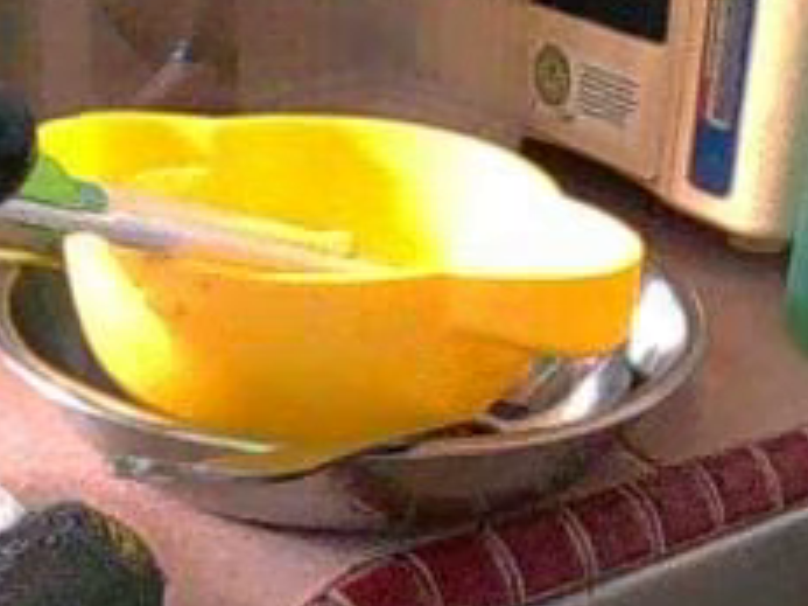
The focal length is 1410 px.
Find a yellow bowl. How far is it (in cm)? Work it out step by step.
Location: (508, 274)
Edges: (72, 275), (639, 285)
Size in the image = sqrt((639 - 72)^2 + (285 - 275)^2) = 567 px
True size: about 11.0 cm
Depth = focal length * true size / size in the image = 1410 * 11.0 / 567 = 27.4 cm
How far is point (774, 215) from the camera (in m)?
0.40
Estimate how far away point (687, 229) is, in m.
0.44
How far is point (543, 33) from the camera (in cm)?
45.7
